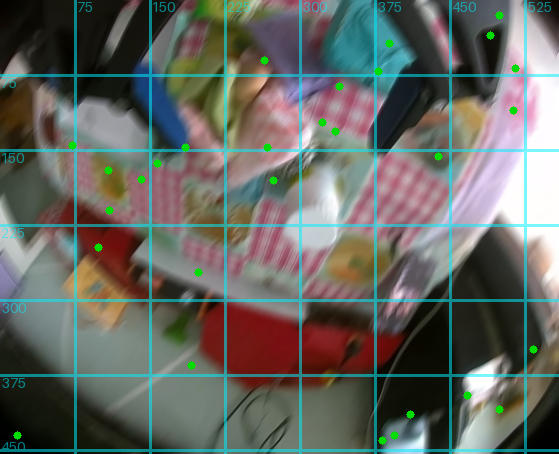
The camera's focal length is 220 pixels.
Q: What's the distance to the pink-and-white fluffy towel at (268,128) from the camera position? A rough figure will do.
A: Somewhere near 165 mm.
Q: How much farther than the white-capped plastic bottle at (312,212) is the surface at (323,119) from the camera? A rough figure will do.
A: That's about 45 mm.
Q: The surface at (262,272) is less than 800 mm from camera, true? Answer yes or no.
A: Yes.
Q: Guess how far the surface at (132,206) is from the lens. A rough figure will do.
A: 341 mm, roughly.
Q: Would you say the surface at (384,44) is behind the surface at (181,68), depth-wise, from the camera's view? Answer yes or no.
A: No.
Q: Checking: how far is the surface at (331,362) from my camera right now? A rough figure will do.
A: The surface at (331,362) sits about 439 mm away.
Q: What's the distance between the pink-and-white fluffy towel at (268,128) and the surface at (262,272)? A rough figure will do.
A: approx 274 mm
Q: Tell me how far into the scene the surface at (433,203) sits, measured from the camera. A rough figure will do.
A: Looks like 246 mm.
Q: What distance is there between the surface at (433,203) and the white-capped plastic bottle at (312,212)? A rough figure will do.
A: I get 201 mm.
